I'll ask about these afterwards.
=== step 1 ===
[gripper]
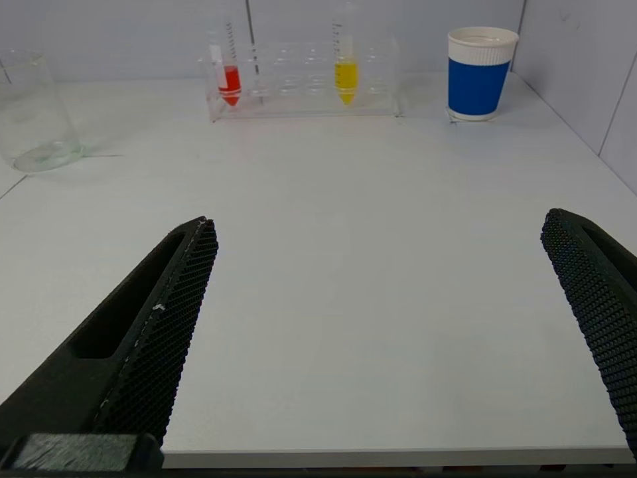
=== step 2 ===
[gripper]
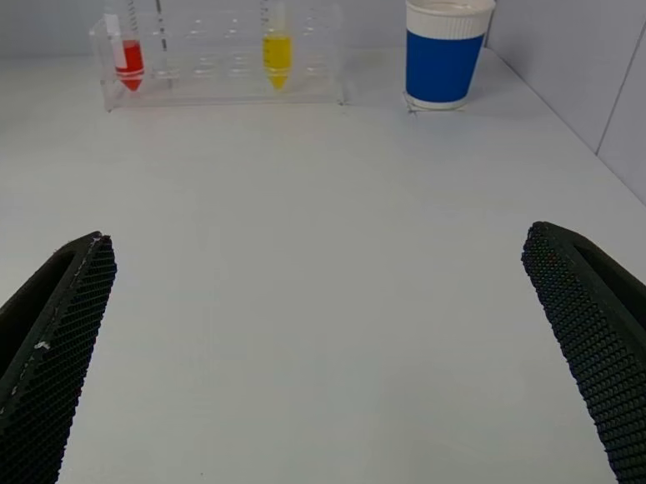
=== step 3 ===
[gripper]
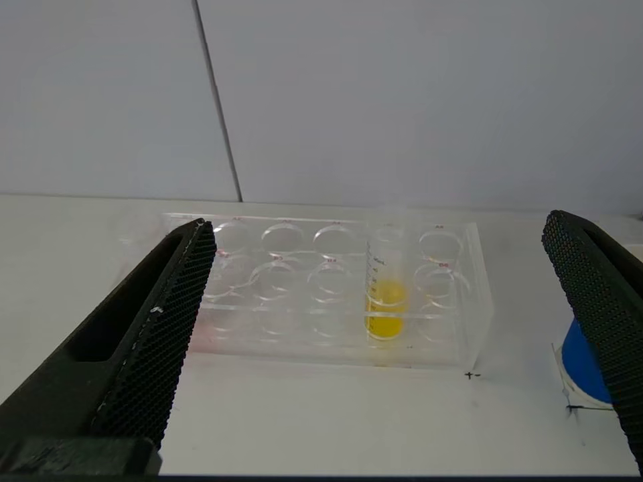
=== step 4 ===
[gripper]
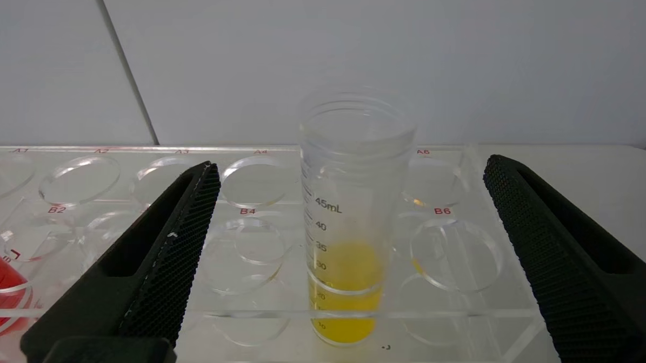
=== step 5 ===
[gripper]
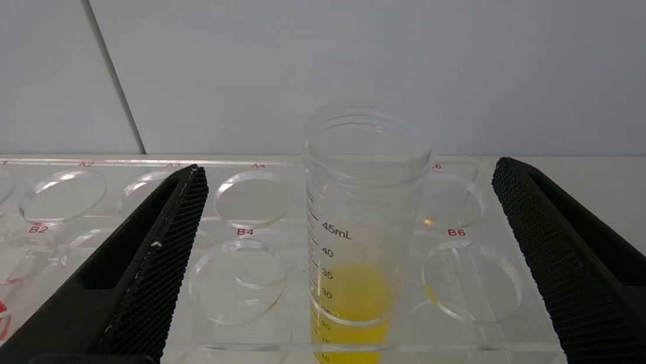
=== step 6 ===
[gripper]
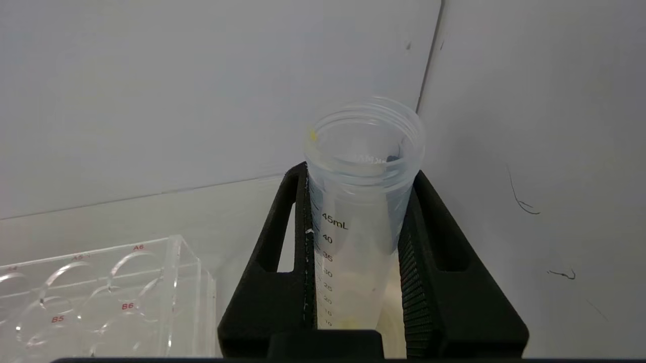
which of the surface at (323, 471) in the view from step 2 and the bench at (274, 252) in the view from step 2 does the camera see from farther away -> The bench at (274, 252) in the view from step 2
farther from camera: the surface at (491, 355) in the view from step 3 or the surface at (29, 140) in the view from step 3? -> The surface at (29, 140) in the view from step 3
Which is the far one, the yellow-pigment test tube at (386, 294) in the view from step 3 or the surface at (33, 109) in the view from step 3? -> The surface at (33, 109) in the view from step 3
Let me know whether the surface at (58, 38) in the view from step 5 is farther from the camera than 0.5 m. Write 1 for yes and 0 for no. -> 0
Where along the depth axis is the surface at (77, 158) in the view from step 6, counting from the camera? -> 0.266 m
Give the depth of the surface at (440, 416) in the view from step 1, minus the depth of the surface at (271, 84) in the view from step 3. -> -0.125 m
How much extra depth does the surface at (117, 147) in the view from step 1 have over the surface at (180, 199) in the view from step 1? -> 0.097 m
